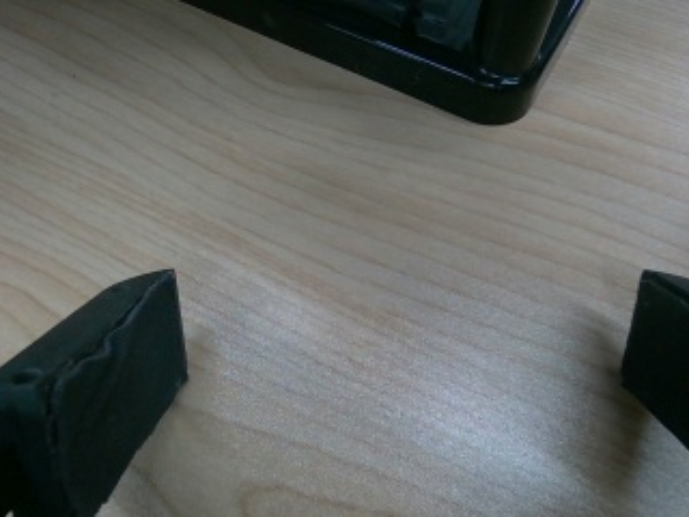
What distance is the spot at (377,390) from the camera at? 3.6 inches
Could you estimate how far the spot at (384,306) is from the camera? 3.9 inches
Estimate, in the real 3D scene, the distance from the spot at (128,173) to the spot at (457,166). 3.3 inches
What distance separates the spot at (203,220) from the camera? 4.4 inches
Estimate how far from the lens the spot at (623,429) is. 3.4 inches
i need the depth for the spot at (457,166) 4.6 inches
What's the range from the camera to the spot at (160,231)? 4.4 inches
